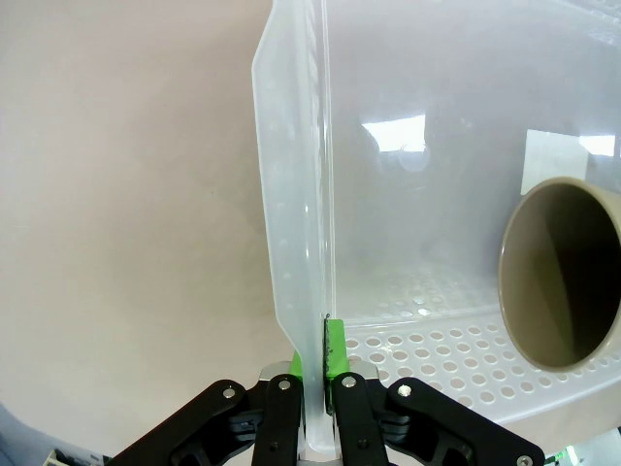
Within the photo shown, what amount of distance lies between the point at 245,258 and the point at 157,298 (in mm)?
69

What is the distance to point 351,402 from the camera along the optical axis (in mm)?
89

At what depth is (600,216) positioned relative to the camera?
0.164 meters

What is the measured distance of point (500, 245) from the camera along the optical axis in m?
0.186

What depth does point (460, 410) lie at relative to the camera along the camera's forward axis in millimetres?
82

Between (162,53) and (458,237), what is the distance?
18.5cm

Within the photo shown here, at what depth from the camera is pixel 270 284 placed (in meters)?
0.199

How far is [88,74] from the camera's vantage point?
0.154 m

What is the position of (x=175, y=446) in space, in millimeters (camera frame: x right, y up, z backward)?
(-34, -52, -72)

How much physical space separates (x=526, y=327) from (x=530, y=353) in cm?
1.7

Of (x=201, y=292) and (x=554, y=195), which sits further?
(x=201, y=292)

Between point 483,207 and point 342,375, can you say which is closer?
point 342,375

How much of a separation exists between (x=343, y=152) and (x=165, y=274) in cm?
12.7

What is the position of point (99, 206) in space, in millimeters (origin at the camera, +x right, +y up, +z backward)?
(-127, 19, -186)

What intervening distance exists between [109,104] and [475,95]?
0.192m

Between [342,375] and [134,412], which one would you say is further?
[134,412]

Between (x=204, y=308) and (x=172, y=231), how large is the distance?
5.3 centimetres

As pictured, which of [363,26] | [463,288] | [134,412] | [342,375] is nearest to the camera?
[342,375]

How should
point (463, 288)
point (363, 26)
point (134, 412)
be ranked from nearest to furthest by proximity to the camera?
point (363, 26) → point (463, 288) → point (134, 412)

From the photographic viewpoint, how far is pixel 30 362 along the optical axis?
256 millimetres

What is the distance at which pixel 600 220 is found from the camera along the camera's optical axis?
0.165 metres

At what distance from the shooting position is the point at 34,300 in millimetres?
222

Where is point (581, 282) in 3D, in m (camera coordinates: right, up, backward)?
(0.174, -0.029, -0.176)
